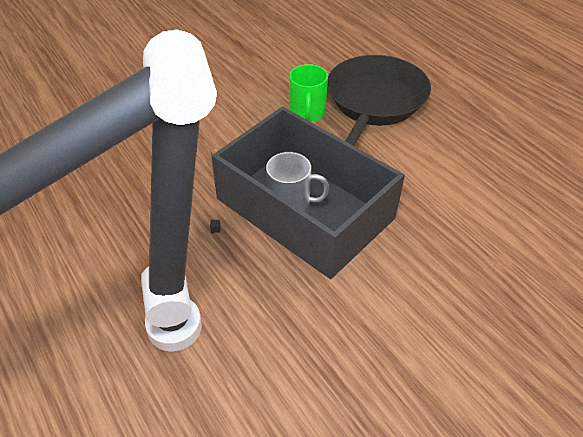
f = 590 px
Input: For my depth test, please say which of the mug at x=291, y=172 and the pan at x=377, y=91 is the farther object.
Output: The pan.
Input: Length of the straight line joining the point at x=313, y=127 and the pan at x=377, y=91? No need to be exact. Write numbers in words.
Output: Thirty-four centimetres.
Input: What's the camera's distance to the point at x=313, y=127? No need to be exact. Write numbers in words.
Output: One hundred sixteen centimetres.
